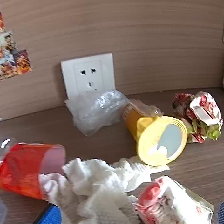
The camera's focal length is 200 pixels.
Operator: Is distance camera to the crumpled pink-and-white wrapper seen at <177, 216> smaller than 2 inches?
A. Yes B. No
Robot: B.
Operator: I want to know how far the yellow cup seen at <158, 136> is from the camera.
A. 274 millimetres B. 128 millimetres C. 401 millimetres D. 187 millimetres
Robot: D.
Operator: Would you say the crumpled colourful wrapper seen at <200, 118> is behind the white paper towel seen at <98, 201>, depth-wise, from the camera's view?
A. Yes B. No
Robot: A.
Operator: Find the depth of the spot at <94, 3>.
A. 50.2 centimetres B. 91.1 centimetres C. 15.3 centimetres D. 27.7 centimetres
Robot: D.
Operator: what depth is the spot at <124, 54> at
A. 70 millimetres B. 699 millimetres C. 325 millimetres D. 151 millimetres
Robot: C.
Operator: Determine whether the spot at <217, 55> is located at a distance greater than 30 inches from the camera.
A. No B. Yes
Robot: A.
